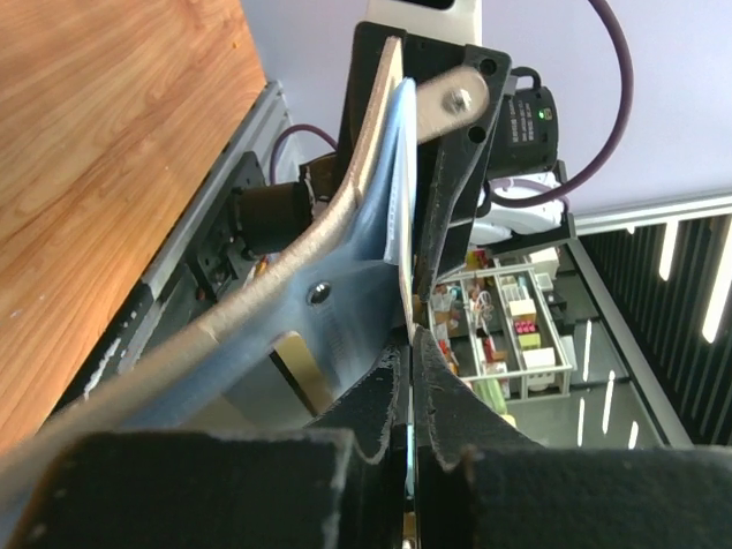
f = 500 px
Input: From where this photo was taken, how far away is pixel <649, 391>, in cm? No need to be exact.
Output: The camera is 385 centimetres from pixel <649, 391>.
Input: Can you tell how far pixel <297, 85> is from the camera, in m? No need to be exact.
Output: About 0.70 metres.
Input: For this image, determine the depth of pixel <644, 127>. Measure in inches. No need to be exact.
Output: Pixel <644, 127> sits about 28 inches away.
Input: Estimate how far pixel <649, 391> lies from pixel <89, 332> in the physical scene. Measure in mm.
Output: It comes to 4448 millimetres.
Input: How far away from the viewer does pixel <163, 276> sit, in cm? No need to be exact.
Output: Its depth is about 35 centimetres.
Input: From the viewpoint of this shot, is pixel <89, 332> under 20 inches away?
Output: yes
